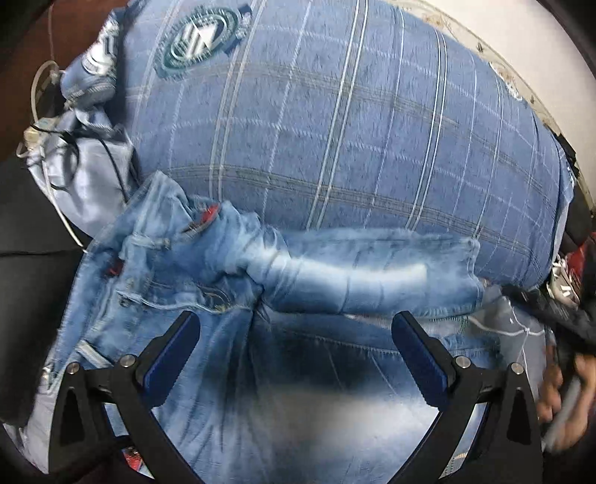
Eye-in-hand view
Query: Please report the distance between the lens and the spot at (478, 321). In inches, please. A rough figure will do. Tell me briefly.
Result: The depth of the spot at (478, 321) is 10 inches.
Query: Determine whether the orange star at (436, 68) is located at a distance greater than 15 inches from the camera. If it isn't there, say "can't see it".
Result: can't see it
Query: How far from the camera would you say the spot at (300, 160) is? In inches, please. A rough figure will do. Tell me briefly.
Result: The camera sees the spot at (300, 160) at a depth of 11 inches.
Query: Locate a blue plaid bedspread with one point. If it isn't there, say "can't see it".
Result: (354, 130)
